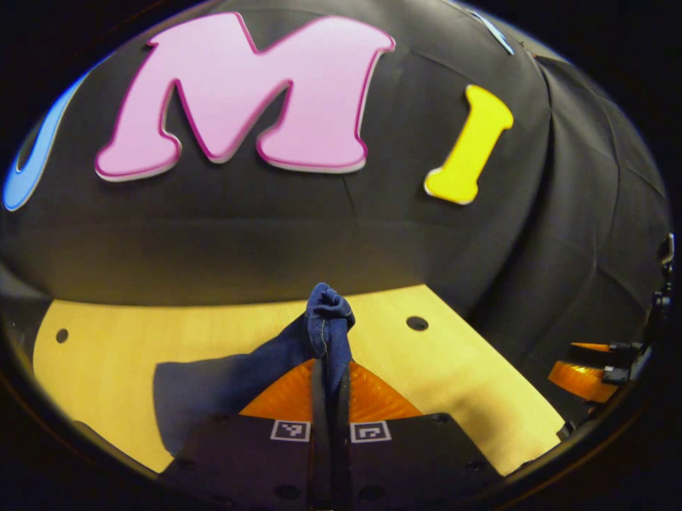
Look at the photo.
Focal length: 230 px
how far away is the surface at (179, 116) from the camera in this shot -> It's about 14.7cm away.
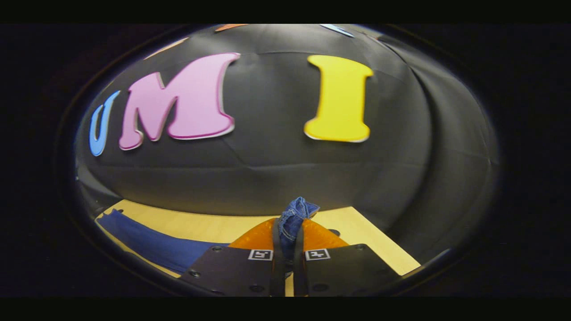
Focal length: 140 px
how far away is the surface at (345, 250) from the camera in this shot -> It's about 6.6cm away.
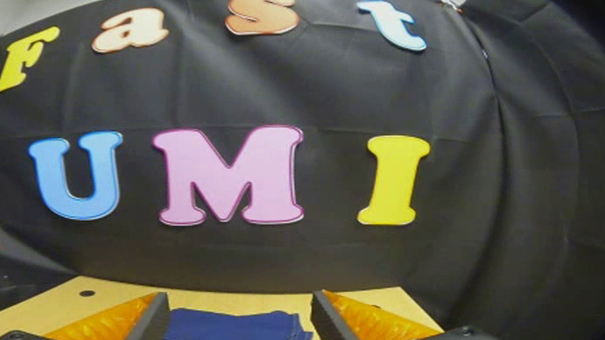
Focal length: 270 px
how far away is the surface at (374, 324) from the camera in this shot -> It's about 9.5cm away.
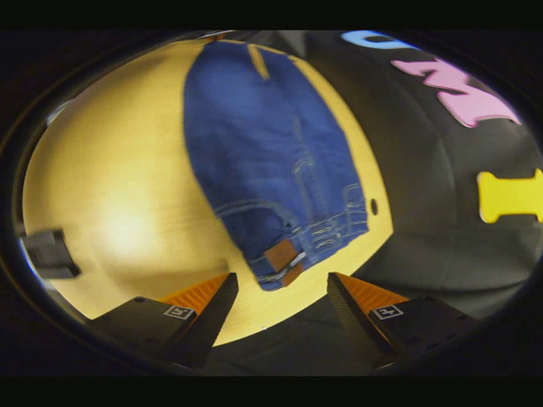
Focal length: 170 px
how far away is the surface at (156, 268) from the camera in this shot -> It's about 13.3cm away.
